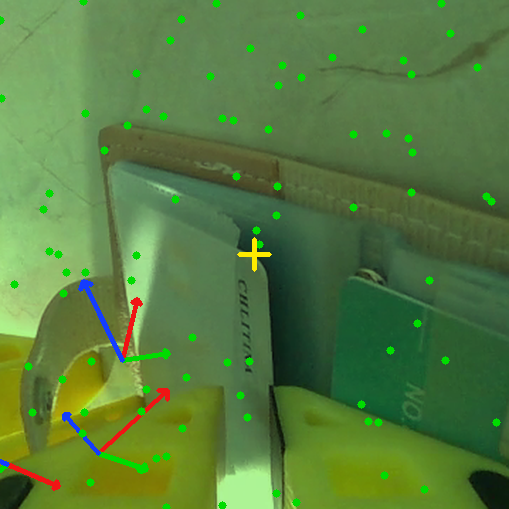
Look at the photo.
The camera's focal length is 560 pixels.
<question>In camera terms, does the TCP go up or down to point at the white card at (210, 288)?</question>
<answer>up</answer>
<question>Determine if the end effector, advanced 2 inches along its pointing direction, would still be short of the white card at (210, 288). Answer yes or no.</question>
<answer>no</answer>
